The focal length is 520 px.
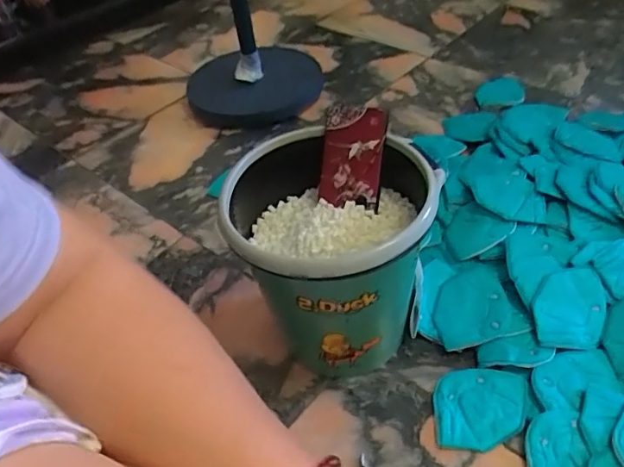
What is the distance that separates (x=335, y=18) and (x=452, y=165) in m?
0.877

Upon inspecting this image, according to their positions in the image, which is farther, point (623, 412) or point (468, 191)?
point (468, 191)

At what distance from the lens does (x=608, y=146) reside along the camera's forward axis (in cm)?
94.3

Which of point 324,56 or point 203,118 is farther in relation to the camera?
point 324,56

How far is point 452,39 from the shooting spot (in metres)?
1.347

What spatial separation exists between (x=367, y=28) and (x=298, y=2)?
0.243m

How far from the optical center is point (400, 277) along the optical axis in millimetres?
687

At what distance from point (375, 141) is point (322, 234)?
0.133 m

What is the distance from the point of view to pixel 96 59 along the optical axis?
1.497 metres

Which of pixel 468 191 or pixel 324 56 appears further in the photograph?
pixel 324 56

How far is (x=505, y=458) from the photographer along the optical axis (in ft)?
2.002

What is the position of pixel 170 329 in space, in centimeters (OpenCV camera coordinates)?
(-7.9, 5.4, 29.4)

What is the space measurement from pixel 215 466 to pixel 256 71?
3.596 ft

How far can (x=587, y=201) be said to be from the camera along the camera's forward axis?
31.88 inches

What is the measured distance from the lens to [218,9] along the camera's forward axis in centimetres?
159.3

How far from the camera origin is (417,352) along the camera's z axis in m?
0.728

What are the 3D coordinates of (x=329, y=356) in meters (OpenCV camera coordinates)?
(0.022, 0.156, 0.659)

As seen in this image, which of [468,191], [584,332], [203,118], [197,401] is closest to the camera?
[197,401]

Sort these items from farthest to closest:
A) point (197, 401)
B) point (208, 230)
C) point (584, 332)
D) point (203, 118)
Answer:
point (203, 118)
point (208, 230)
point (584, 332)
point (197, 401)

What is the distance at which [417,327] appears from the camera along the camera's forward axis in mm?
708

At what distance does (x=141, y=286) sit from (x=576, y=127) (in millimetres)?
959

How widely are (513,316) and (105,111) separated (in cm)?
110.0

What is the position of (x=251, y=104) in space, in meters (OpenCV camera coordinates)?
(-0.141, -0.303, 1.229)
